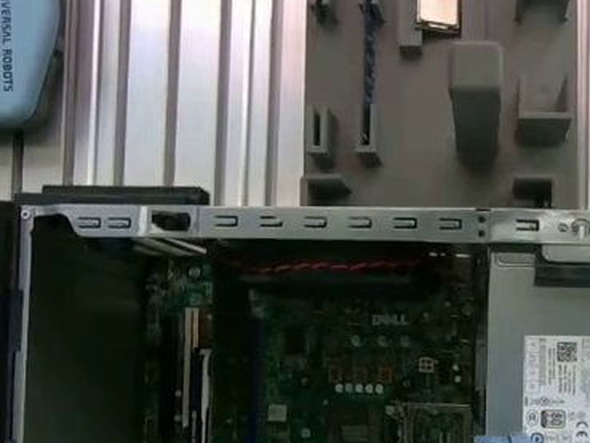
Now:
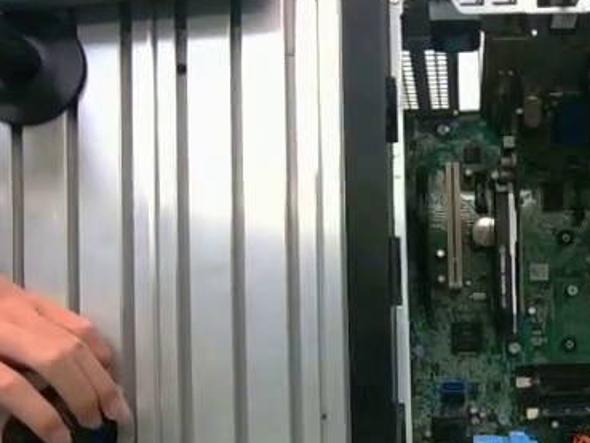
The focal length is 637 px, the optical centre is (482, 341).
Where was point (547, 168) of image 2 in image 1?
[291, 312]
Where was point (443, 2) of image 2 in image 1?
[66, 223]
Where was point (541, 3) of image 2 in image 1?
[155, 227]
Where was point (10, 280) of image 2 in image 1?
out of view
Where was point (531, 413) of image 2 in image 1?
out of view
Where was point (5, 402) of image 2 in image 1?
out of view
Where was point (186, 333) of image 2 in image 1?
out of view
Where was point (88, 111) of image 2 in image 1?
out of view
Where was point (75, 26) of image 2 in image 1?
out of view
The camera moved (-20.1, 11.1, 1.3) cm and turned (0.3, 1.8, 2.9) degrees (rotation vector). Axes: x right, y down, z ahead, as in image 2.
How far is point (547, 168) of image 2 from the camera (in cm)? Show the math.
Same point in image 1: (291, 312)
Lens distortion: small
Corrected for the turn = (291, 312) rotated by (-0.3, -1.8, -2.9) degrees = (268, 325)
Disparity in x = 268 - 547 = -279 px
Pixels from centre = 268 - 482 = -214 px
Depth = (focal length × move right - pixels from centre × move ahead) / disparity = (637 × (-20.1) - (-214) × 1.3) / (-279) = (-12803.7 - (-278.2)) / (-279) = -12525.5 / (-279) = 44.9 cm
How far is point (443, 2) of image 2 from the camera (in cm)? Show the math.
Same point in image 1: (66, 223)
Lens distortion: too large to triangulate
Depth by eye ≈ 29.3 cm
